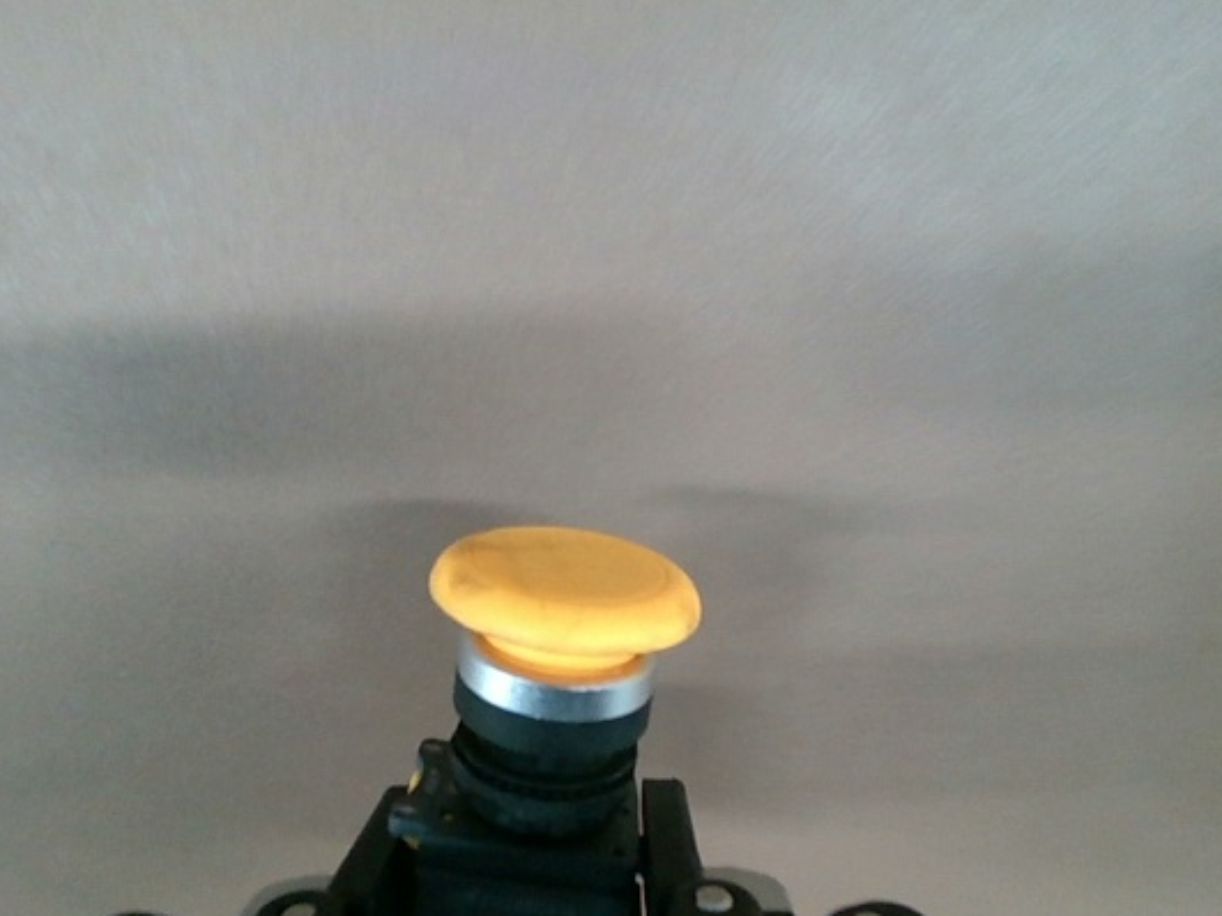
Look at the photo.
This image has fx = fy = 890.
- Width across the yellow-capped button, please. Report lengths in centimeters.
- It's about 3.8cm across.
- Tell me how far into the scene the yellow-capped button sits, measured from the camera. Report lengths in centimeters.
- Depth: 12.1cm.
